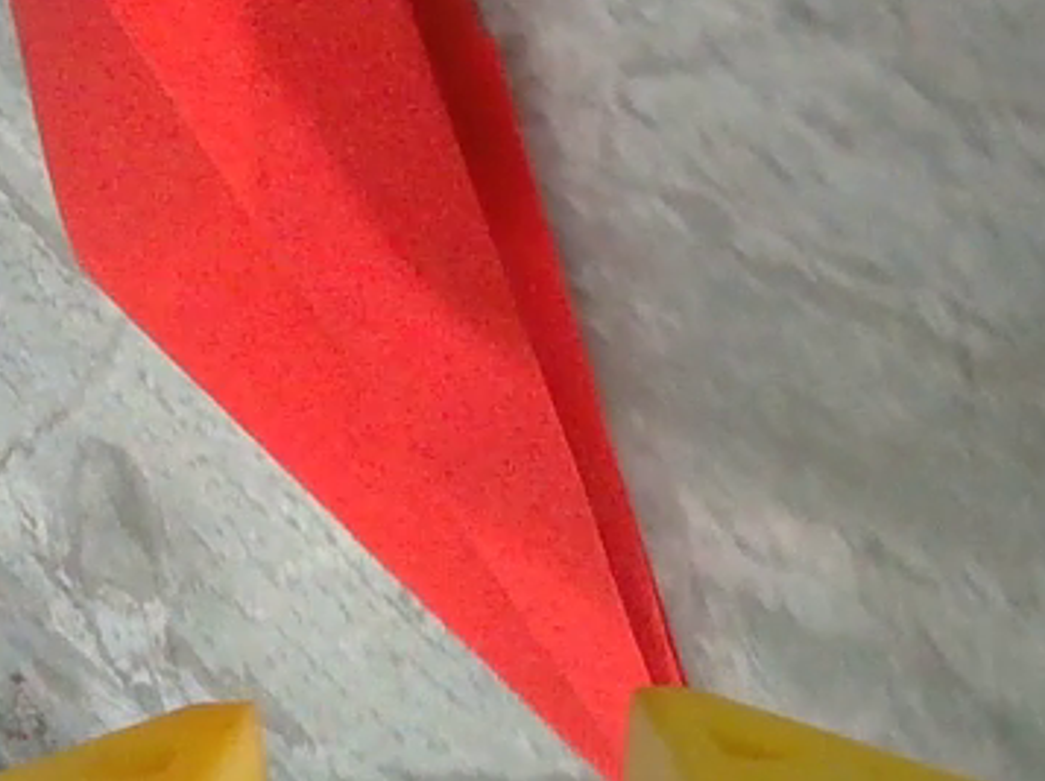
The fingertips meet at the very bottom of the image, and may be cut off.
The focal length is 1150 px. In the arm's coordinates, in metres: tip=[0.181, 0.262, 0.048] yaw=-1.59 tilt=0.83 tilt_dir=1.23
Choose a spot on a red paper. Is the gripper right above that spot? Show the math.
Red paper: pixel (276, 112)
Spot straight below the gripper: (680, 619)
Gap right in the image ≈ -0.054 m
Gap up in the image ≈ 0.051 m
Image right, in the arm's axes = (cos(yaw), sin(yaw)) = (cos(-1.59), sin(-1.59)) = (-0.019, -1.000)
Image up, in the arm's axes = (-sin(yaw), cos(yaw)) = (1.000, -0.019)
Move = gap right * image right + gap up * image up = -0.054 * (-0.019, -1.000) + 0.051 * (1.000, -0.019) = (0.052, 0.053) m
Goal = tip + move = (0.181, 0.262) + (0.052, 0.053) = (0.233, 0.315) m
Distance to move = sqrt(0.052^2 + 0.053^2) = 0.074 m
Lined up (within 0.02 m)? 0.074 >= 0.02, so no
